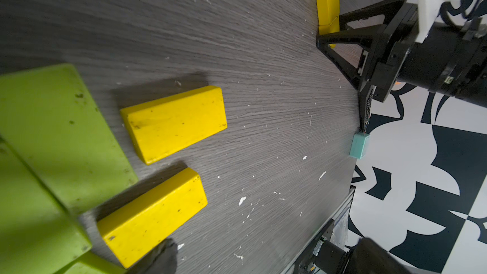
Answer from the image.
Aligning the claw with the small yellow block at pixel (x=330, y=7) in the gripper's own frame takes 7.8 centimeters to the right and 12.1 centimeters up.
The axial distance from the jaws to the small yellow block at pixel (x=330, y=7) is 20.1 centimeters.
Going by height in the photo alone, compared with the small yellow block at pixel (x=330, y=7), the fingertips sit lower.
